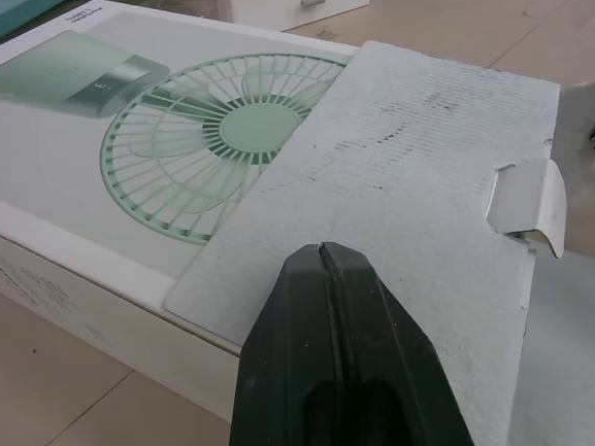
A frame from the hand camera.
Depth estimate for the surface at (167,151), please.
It's roughly 137 millimetres from the lens.
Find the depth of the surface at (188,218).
117 millimetres or so.
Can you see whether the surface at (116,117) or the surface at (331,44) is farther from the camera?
The more distant is the surface at (331,44).
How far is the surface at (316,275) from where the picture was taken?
The surface at (316,275) sits about 76 millimetres away.
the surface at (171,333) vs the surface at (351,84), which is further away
The surface at (351,84) sits farther back.
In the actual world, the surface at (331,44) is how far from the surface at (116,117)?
Close to 96 millimetres.
